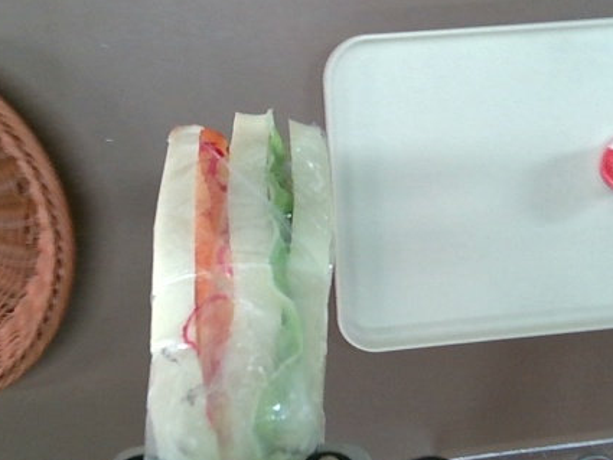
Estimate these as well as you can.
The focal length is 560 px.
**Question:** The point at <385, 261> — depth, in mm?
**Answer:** 481

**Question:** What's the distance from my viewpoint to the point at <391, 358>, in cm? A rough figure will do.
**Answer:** 51

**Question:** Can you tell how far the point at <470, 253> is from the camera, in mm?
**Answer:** 485

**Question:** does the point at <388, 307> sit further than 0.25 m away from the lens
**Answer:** Yes

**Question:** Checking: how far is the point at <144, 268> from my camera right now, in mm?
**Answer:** 466

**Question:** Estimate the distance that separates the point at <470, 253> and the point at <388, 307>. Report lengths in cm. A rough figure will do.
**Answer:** 8

